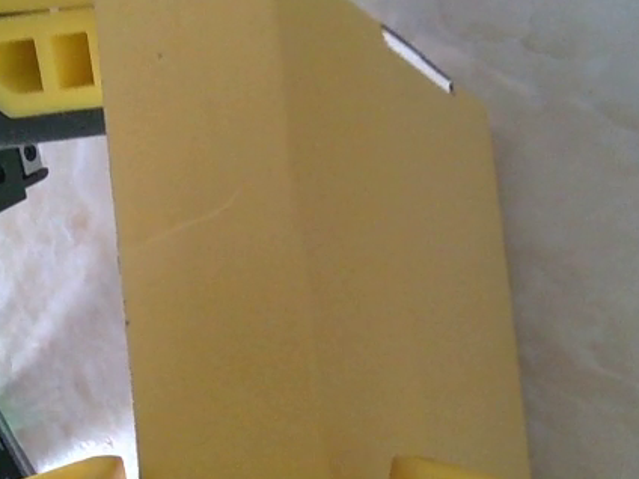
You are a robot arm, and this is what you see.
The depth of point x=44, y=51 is 117 millimetres.
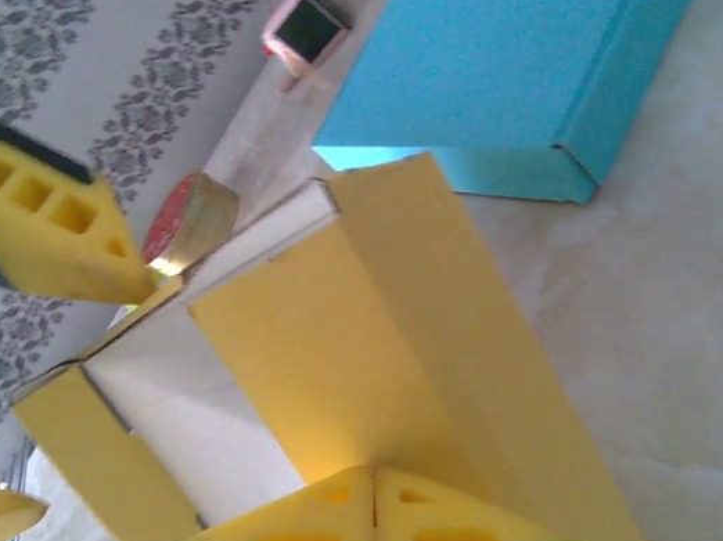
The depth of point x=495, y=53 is 241 millimetres.
